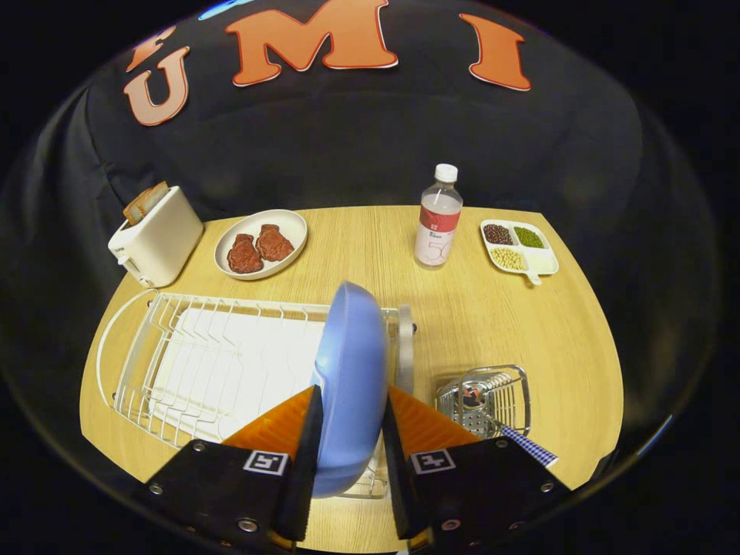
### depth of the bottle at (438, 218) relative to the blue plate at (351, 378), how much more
~8.4 inches

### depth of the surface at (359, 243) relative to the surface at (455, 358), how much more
~6.0 inches

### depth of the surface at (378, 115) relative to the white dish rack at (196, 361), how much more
~5.1 inches

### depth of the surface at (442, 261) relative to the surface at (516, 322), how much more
~2.2 inches

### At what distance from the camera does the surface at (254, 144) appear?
~18.1 inches

